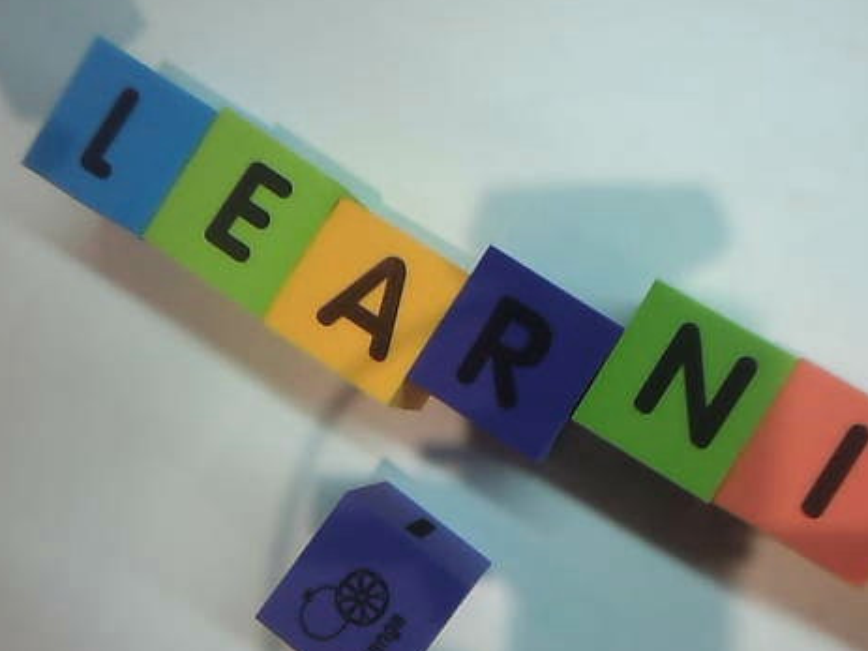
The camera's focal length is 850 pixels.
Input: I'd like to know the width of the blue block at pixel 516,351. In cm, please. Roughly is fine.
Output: roughly 5 centimetres
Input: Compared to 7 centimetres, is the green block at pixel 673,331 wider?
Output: no
